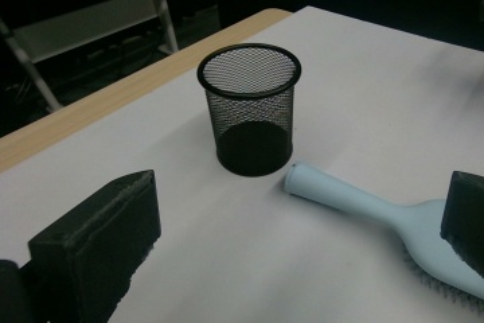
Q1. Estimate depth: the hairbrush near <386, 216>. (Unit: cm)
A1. 23.4 cm or so.

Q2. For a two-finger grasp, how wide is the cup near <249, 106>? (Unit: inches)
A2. Probably around 2.9 in.

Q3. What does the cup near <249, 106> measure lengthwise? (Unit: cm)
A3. It measures roughly 12.6 cm.

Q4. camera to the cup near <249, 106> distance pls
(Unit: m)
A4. I'd say 0.232 m.

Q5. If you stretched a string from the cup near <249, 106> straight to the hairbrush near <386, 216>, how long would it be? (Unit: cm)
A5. It comes to 14.0 cm.

